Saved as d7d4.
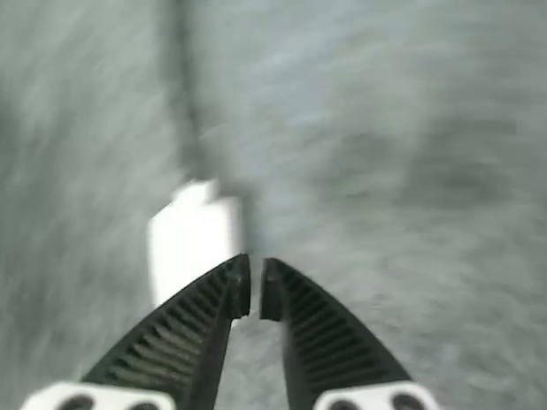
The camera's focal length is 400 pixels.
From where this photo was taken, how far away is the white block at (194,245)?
171 mm
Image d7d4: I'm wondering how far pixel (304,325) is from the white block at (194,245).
84 mm
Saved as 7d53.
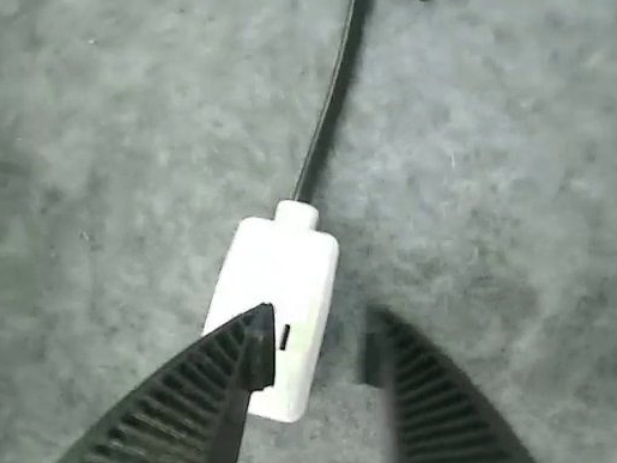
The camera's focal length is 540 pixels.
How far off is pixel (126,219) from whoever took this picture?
164 mm
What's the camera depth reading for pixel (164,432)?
88 mm
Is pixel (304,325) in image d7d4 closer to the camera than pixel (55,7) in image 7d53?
yes
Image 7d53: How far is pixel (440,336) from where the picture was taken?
157 mm
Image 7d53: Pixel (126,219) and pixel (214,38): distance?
61 mm
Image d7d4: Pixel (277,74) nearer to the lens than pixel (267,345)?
yes
